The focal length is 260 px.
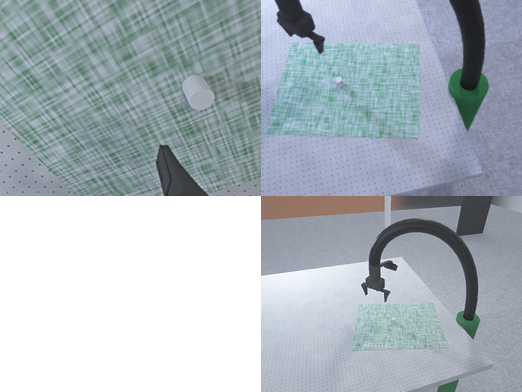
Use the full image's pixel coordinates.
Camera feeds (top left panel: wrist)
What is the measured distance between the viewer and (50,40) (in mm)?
179

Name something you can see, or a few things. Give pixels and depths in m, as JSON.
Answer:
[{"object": "cap", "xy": [197, 92], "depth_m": 0.188}]

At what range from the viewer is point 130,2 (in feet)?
0.568

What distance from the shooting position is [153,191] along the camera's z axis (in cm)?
27.4

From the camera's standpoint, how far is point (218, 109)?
0.734 ft

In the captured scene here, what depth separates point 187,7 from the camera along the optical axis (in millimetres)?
179

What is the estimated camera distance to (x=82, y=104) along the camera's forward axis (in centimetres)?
20.8

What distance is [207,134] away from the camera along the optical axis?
0.237 m
